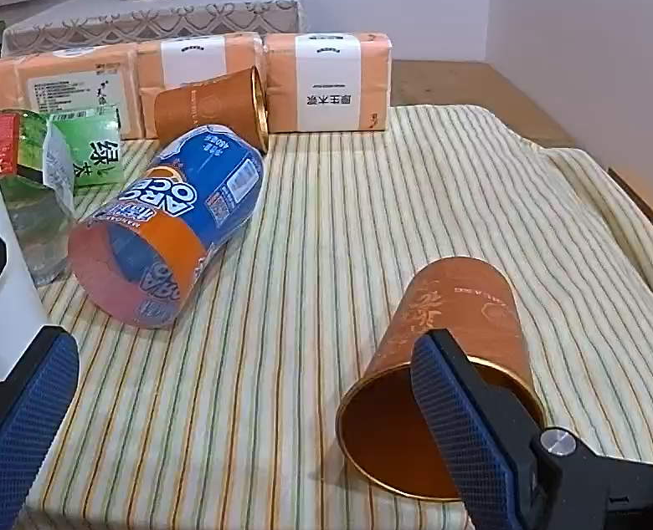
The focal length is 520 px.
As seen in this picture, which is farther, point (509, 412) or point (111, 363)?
point (111, 363)

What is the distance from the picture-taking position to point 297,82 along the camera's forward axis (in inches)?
16.66

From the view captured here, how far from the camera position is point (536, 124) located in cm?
134.3

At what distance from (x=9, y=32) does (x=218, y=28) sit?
0.512m

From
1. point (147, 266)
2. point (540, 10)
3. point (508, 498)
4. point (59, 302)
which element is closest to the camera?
point (508, 498)

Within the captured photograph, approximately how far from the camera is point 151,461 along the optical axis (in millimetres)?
196

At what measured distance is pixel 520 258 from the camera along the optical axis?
314mm

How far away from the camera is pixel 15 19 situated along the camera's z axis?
4.922 ft

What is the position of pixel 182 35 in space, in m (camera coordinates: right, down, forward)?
(-0.304, -0.498, 1.011)

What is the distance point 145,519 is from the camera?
0.174m

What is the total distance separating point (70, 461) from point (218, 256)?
0.516 ft

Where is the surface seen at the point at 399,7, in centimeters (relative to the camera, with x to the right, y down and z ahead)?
(28.9, -90.4, 167.0)

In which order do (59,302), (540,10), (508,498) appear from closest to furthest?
(508,498), (59,302), (540,10)

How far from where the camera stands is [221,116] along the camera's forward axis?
384 millimetres

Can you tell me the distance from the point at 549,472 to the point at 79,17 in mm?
1243

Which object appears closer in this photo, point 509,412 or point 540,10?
point 509,412

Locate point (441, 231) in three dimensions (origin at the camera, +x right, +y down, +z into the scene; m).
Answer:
(0.077, -0.021, 0.337)

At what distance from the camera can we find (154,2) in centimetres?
106.1

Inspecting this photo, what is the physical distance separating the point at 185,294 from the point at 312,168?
0.195 m

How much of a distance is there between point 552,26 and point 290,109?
1.211 m

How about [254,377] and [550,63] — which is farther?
[550,63]

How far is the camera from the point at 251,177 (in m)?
0.305

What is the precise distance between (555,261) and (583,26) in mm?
1141
